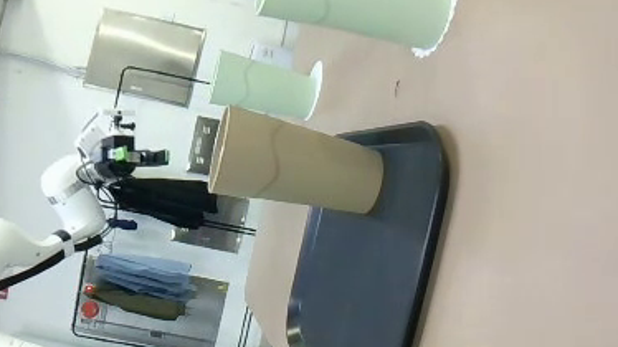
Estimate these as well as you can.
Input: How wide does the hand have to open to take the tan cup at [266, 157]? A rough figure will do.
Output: About 7cm
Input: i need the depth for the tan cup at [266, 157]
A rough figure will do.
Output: About 53cm
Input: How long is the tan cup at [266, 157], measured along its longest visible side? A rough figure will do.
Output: About 16cm
